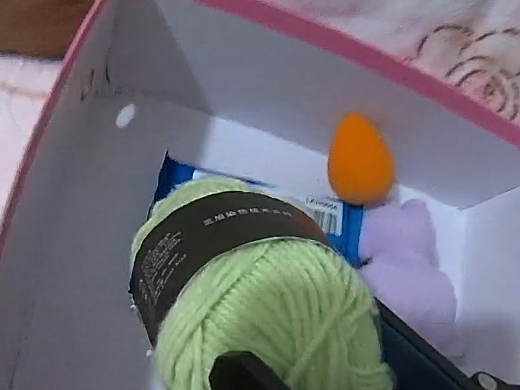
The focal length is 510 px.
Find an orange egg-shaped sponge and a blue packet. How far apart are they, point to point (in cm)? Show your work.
Orange egg-shaped sponge: pixel (361, 164), depth ≈ 28.6 cm
Blue packet: pixel (338, 219), depth ≈ 29.6 cm
Difference in the image plane ≈ 3.4 cm
Depth difference = 29.6 - 28.6 = 1.0 cm
Straight-line distance = √(difference in the image plane² + depth difference²) = √(3.4² + 1.0²) = 3.5 cm
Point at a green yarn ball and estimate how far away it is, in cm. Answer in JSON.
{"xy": [289, 303], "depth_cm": 12.6}
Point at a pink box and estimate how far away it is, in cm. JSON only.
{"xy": [178, 64], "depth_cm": 26.0}
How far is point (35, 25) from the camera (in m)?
0.237
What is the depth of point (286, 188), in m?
0.315
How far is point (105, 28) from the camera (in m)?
0.214
